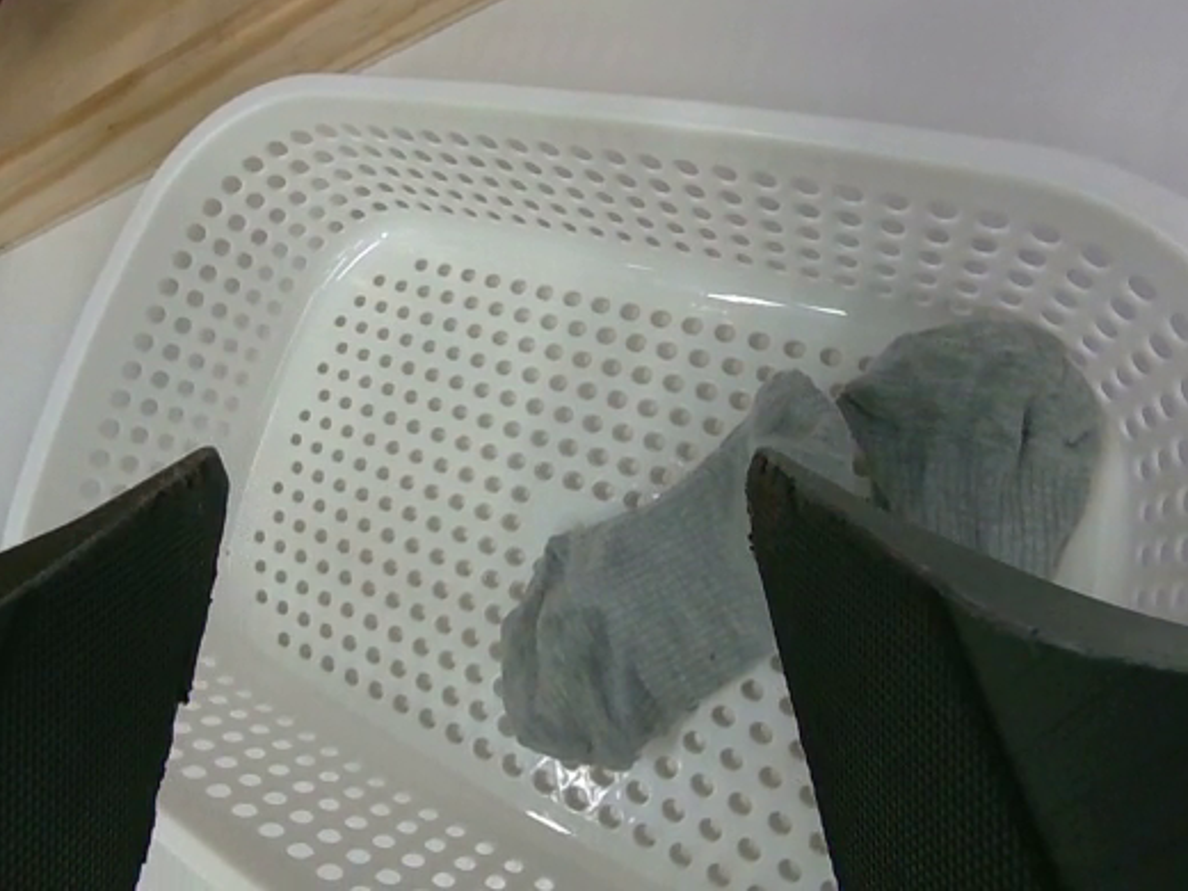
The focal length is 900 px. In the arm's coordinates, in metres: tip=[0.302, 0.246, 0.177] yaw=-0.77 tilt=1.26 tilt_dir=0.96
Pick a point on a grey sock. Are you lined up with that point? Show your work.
Grey sock: pixel (638, 617)
Spot straight below the gripper: (690, 556)
Offset right in the image ~ -0.019 m
Offset up in the image ~ -0.017 m
Image right, in the arm's axes = (cos(yaw), sin(yaw)) = (cos(-0.77), sin(-0.77)) = (0.718, -0.696)
Image up, in the arm's axes = (-sin(yaw), cos(yaw)) = (0.696, 0.718)
Move = offset right * image right + offset up * image up = -0.019 * (0.718, -0.696) + (-0.017) * (0.696, 0.718) = (-0.025, 0.001) m
Goal = tip + move = (0.302, 0.246) + (-0.025, 0.001) = (0.277, 0.247) m
Length of the move = sqrt((-0.025)**2 + 0.001**2) = 0.025 m
Lined up (within 0.02 m)? 0.025 >= 0.02, so no
